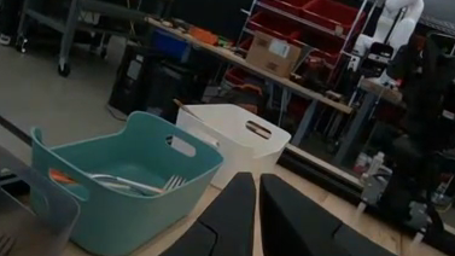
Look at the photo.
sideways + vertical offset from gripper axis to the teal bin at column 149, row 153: Left by 11.4 centimetres and down by 15.7 centimetres.
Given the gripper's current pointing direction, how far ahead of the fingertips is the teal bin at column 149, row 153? 38.2 centimetres.
